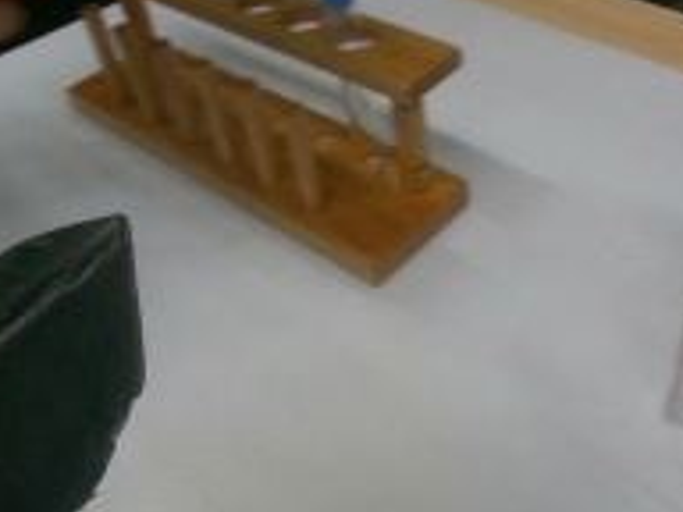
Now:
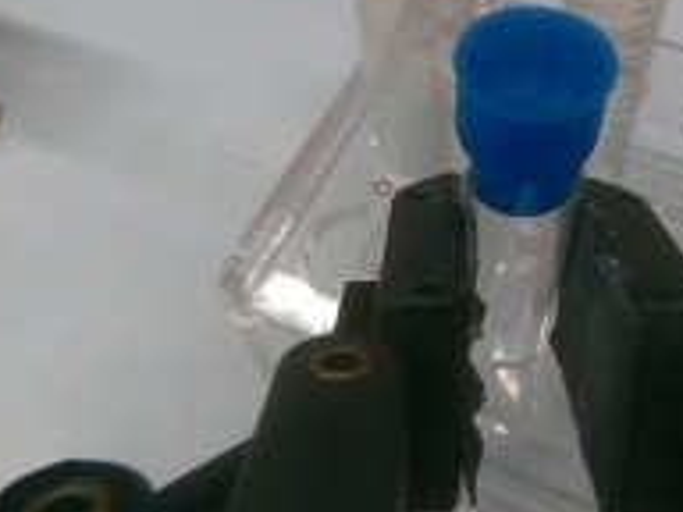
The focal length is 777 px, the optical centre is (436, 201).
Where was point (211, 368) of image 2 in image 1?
[605, 367]
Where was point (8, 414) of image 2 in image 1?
[483, 365]
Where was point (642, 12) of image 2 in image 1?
out of view
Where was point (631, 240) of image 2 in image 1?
on the gripper
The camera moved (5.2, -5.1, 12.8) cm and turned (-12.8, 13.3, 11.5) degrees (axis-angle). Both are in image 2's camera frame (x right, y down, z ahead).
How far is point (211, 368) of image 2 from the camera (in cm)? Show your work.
In image 1: (605, 367)
Lens distortion: small
Without the rotation = (605, 367) rotated by (12.8, -13.3, -11.5) degrees = (432, 172)
Parallax in x = 432 - 211 = 221 px
Pixels from centre = 432 - 436 = -4 px
Depth = (focal length · move right - pixels from centre · move ahead) / parallax = (777 · 5.2 - (-4) · 12.8) / 221 = (4040.4 - (-51.2)) / 221 = 4091.6 / 221 = 18.5 cm
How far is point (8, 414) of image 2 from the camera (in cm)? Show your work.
In image 1: (483, 365)
Lens distortion: small
Without the rotation = (483, 365) rotated by (12.8, -13.3, -11.5) degrees = (317, 196)
Parallax in x = 317 - 8 = 309 px
Pixels from centre = 317 - 436 = -119 px
Depth = (focal length · move right - pixels from centre · move ahead) / parallax = (777 · 5.2 - (-119) · 12.8) / 309 = (4040.4 - (-1523.2)) / 309 = 5563.6 / 309 = 18.0 cm
